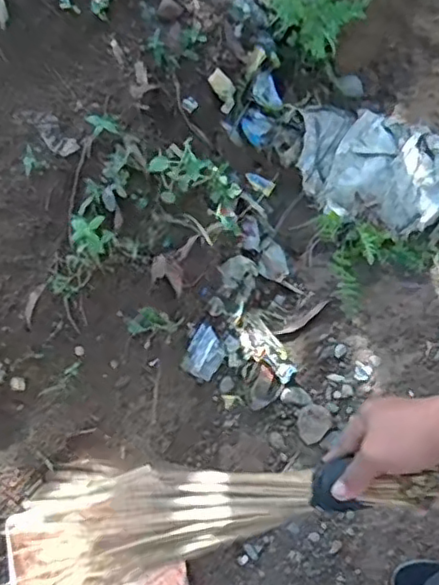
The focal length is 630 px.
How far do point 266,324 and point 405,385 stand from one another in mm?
291

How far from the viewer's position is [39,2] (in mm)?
1099

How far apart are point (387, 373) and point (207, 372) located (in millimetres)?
336

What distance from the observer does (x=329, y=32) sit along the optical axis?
1.156 metres

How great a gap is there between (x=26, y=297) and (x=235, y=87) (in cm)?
54.4

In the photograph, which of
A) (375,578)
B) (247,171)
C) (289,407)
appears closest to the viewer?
(375,578)

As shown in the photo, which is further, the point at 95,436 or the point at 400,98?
the point at 400,98

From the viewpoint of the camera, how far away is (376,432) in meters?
0.463

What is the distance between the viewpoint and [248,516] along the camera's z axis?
0.609 m

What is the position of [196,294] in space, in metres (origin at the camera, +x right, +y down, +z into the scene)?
(-0.042, 0.006, 1.183)

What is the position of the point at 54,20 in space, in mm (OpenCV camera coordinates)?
(-280, -460, 1108)

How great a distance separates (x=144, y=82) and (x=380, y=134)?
1.512 feet

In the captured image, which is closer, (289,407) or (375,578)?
(375,578)

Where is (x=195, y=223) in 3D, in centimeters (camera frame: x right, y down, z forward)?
(-4.3, -12.3, 116.6)

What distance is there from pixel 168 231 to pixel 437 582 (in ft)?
2.432

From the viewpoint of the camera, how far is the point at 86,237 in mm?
1004

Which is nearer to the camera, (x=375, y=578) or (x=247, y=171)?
(x=375, y=578)

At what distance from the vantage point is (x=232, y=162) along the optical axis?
1259mm

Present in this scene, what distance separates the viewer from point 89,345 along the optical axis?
1124mm

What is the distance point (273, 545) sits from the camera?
105.6cm

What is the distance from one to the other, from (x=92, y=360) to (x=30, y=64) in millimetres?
515

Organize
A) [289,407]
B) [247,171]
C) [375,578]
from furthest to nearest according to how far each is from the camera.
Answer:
[247,171] → [289,407] → [375,578]

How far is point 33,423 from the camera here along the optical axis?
1087mm
